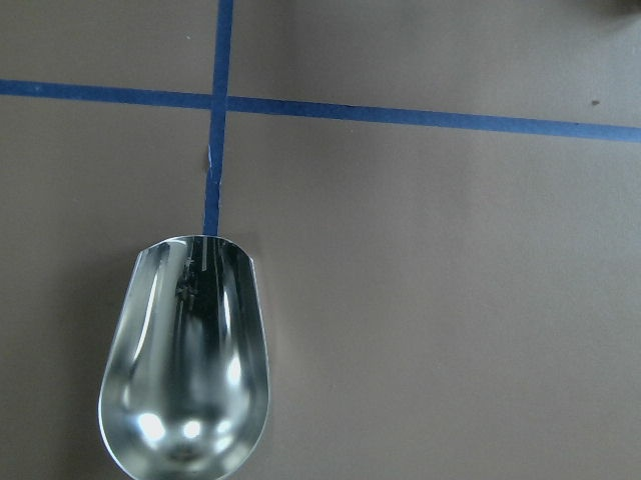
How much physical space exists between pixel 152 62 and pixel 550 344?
0.33m

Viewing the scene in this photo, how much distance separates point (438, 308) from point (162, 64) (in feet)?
0.82

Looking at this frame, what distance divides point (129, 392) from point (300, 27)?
0.26 metres

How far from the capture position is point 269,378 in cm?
29.1

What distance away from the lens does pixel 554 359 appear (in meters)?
0.33

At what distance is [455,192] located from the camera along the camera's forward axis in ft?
1.05

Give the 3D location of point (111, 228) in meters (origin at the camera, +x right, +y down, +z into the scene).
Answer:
(-0.139, -0.007, 0.306)

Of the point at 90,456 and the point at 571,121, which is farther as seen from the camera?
the point at 571,121

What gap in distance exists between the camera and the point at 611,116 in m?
0.33

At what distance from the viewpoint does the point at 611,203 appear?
0.33 metres

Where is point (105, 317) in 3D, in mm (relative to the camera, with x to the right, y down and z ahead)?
(-143, 52, 306)

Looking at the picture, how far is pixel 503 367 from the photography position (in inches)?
12.71

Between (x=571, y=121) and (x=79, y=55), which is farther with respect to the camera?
(x=571, y=121)

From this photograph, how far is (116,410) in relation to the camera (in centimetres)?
27.2

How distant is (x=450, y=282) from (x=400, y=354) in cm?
6.1

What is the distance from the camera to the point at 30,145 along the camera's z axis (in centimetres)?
30.3

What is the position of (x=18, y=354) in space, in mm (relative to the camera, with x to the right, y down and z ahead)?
(-199, 76, 302)

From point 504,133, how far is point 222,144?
0.19 metres

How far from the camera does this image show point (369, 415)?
317mm

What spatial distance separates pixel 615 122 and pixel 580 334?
0.502ft
